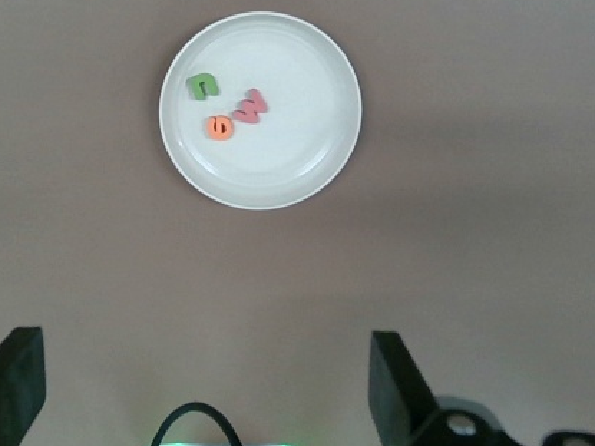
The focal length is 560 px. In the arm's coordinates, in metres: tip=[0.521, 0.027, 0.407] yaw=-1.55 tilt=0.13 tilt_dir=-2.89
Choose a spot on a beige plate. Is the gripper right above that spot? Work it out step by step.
Beige plate: pixel (317, 168)
Where the gripper would land: (221, 102)
Gap right in the picture ≈ 0.098 m
Gap up in the picture ≈ -0.070 m
Picture right, in the arm's axes = (cos(yaw), sin(yaw)) = (cos(-1.55), sin(-1.55)) = (0.021, -1.000)
Picture up, in the arm's axes = (-sin(yaw), cos(yaw)) = (1.000, 0.021)
Move = gap right × picture right + gap up × picture up = 0.098 × (0.021, -1.000) + (-0.070) × (1.000, 0.021) = (-0.068, -0.099) m
New position = tip + move = (0.521, 0.027) + (-0.068, -0.099) = (0.453, -0.072) m
Distance to move = √((-0.068)² + (-0.099)²) = 0.120 m
Lined up (within 0.02 m)? 0.120 ≥ 0.02, so no
